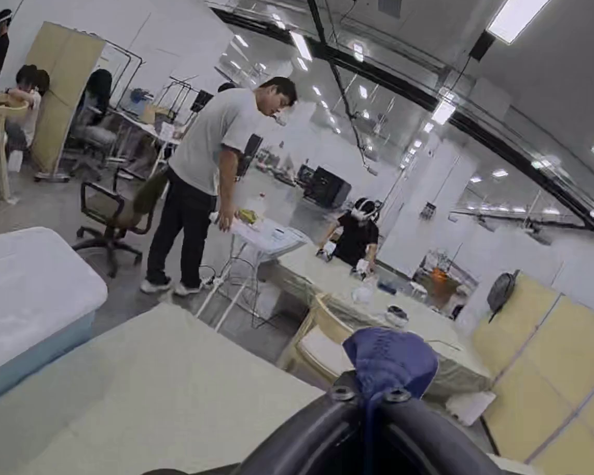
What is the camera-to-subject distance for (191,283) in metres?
2.119

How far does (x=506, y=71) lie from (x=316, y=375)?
22.654 feet

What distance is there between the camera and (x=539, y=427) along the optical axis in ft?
4.139

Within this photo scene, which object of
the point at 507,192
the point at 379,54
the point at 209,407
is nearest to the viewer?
the point at 209,407

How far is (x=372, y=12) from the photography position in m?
5.588

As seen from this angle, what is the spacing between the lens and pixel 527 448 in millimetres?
1236

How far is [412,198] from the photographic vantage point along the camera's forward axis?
6.287m

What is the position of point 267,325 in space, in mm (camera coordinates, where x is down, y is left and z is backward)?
(684, 247, -2276)

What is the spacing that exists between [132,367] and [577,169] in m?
9.346

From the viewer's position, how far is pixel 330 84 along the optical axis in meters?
8.280

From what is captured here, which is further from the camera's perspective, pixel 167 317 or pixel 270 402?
pixel 167 317

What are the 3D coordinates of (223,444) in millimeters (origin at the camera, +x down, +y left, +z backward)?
(538, 230, -659)

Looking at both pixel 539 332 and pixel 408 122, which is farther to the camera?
pixel 408 122

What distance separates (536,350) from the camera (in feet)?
5.798

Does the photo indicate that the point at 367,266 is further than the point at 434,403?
Yes

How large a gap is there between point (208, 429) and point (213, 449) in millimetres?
63

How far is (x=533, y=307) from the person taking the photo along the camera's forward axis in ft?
6.957

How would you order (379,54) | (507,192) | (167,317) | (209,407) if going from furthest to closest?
(507,192)
(379,54)
(167,317)
(209,407)

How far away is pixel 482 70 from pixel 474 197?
12.574 feet

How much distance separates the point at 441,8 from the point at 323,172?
5405 mm

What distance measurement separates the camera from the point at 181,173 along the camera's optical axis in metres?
1.725

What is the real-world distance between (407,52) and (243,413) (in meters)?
7.138

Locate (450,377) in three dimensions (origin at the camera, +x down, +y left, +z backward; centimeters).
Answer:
(107.2, -110.2, -183.6)
